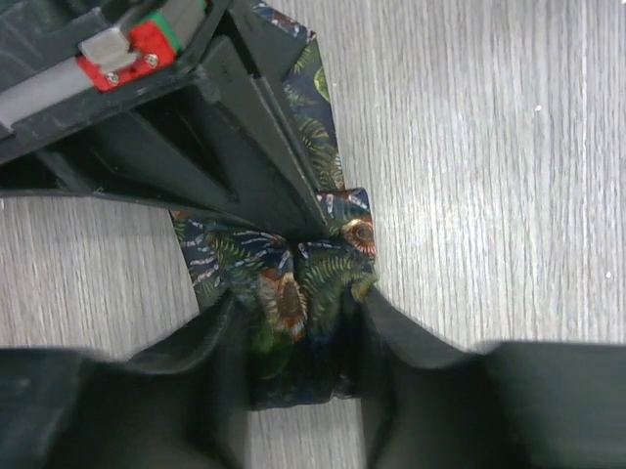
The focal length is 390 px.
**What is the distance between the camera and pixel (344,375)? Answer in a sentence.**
Judging by eye, pixel (344,375) is 126 mm from the camera.

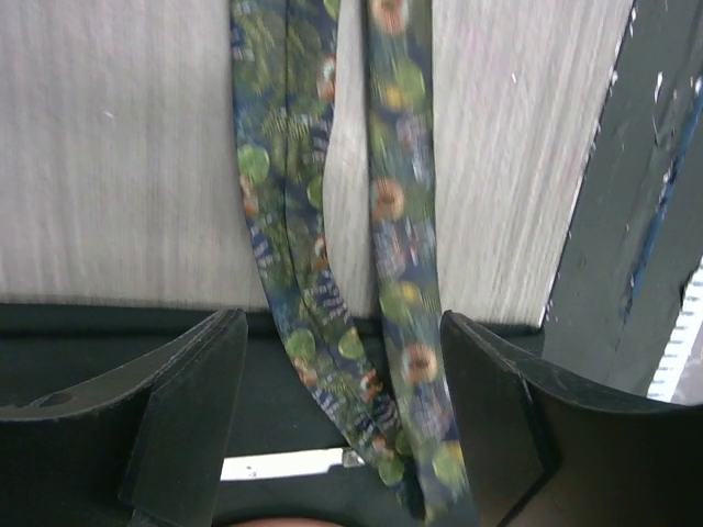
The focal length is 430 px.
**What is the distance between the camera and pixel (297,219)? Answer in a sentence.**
Judging by eye, pixel (297,219) is 209 mm from the camera.

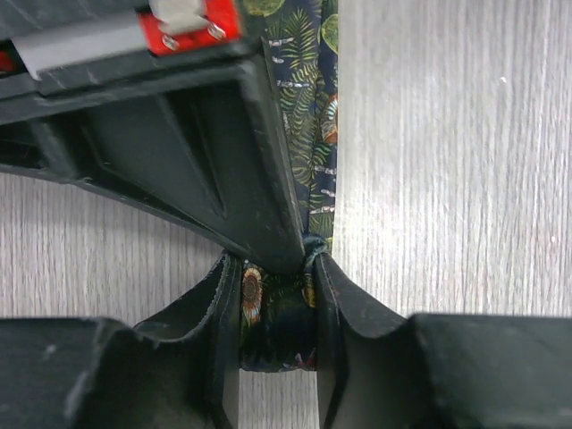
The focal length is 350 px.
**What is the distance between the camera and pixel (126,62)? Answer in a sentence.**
Judging by eye, pixel (126,62) is 73 mm from the camera.

